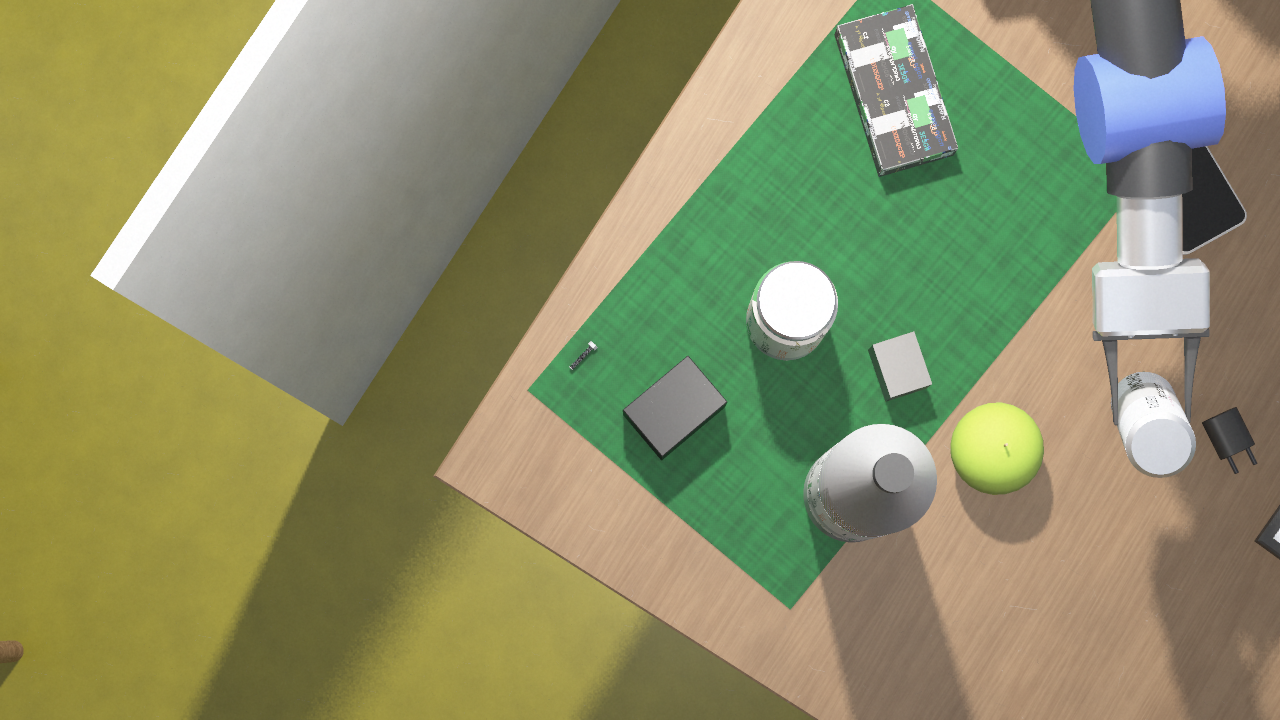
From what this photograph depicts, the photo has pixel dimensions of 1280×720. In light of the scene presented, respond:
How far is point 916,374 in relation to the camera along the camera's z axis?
5.948 ft

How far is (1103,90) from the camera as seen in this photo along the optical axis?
151.4cm

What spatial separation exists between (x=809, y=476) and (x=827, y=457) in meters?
0.140

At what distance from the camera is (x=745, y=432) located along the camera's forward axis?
6.054ft

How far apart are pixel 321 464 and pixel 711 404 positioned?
979 mm

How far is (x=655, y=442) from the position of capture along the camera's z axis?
1.791 metres

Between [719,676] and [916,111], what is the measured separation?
3.298 ft

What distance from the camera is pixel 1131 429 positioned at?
61.21 inches

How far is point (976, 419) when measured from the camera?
5.855ft

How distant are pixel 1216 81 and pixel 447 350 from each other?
53.18 inches

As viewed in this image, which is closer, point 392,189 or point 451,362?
point 392,189

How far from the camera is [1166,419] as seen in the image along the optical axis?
1546 mm

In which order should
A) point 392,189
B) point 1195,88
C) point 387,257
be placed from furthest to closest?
point 387,257, point 392,189, point 1195,88

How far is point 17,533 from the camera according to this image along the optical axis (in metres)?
2.631

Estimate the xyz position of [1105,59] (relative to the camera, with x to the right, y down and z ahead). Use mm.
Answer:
(354, -228, 1530)

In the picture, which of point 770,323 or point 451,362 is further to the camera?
point 451,362

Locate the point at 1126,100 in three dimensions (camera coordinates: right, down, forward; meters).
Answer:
(0.366, -0.195, 1.513)
